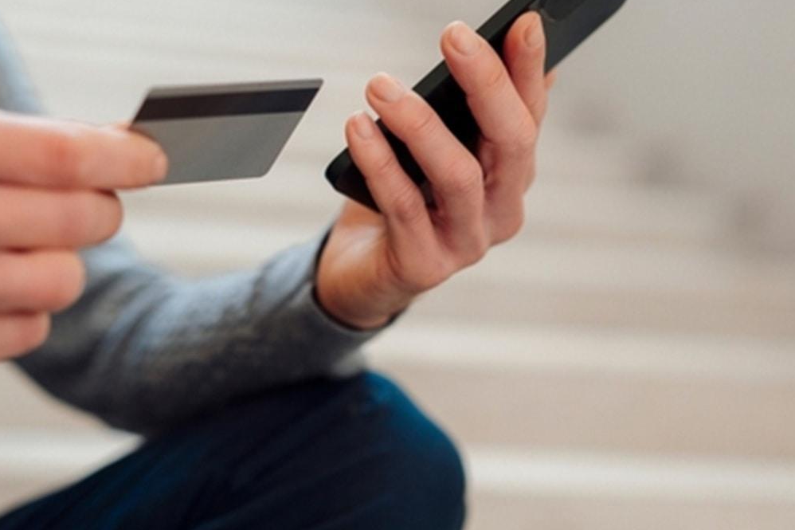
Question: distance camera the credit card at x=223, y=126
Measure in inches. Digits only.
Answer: 26.9

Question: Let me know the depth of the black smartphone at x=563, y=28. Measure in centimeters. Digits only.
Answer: 76.1

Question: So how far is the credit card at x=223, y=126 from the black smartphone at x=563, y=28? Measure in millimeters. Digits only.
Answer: 172

